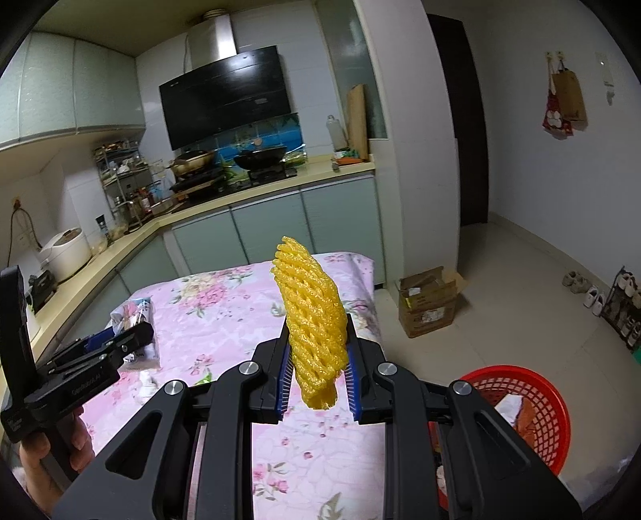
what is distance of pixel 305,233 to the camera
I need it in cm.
Roughly 126.3 cm

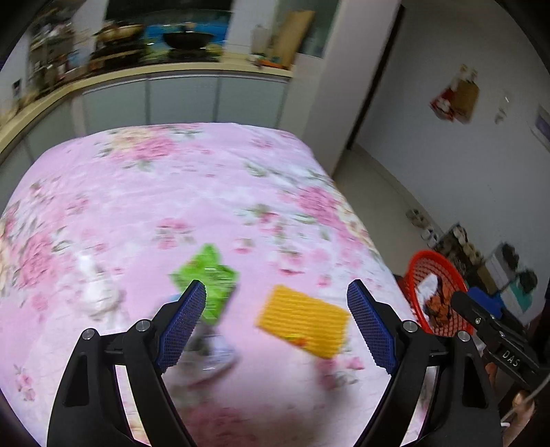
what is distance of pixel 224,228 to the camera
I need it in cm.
Roughly 24.0 cm

